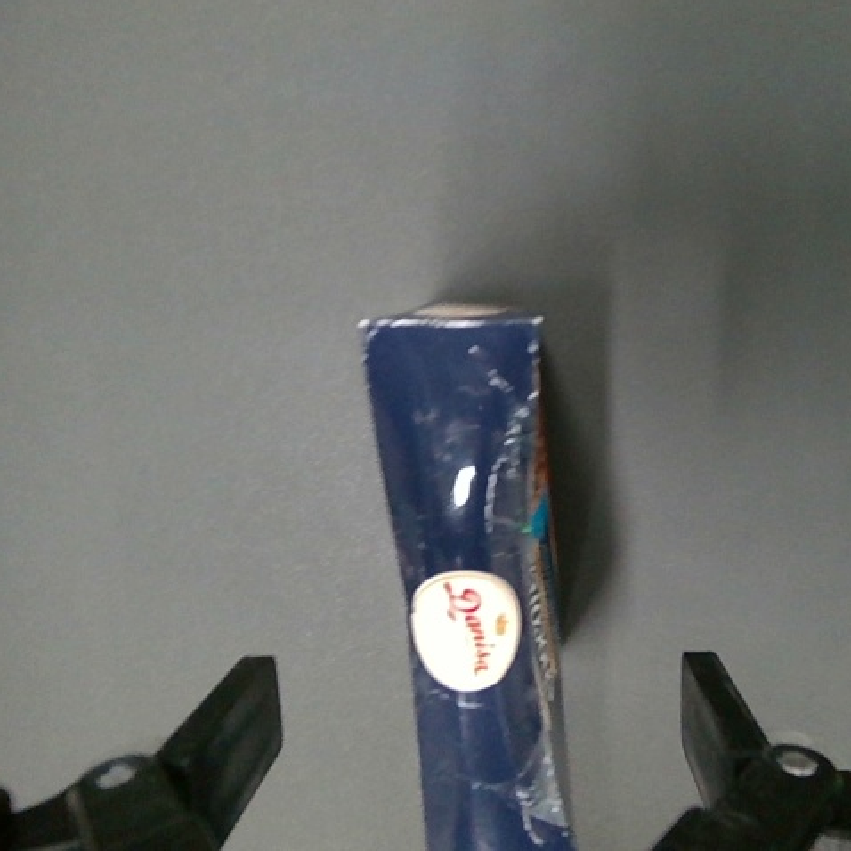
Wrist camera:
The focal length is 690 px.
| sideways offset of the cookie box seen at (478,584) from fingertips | 0.2 centimeters to the right |
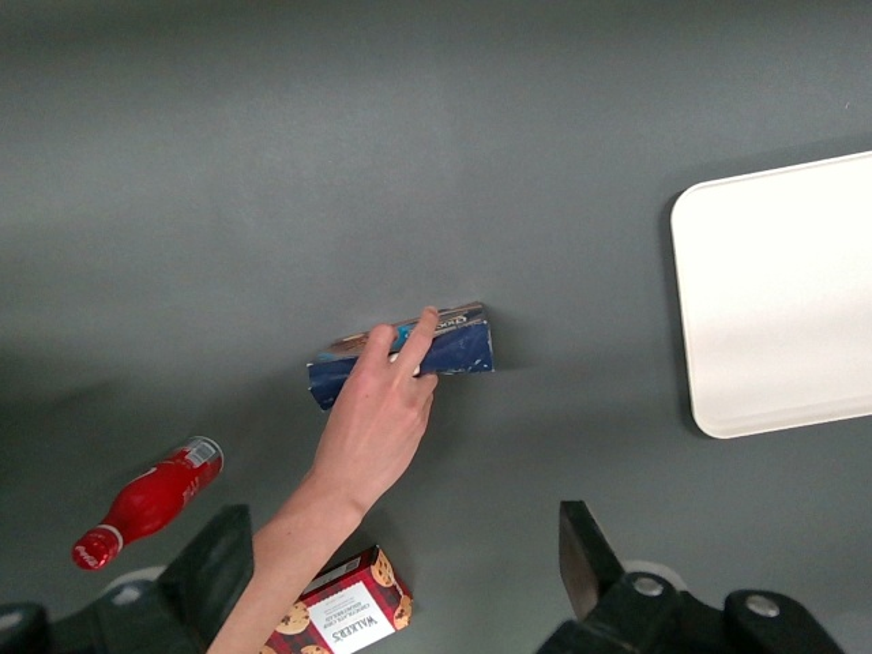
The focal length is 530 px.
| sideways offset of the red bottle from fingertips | 23.0 centimeters to the left |
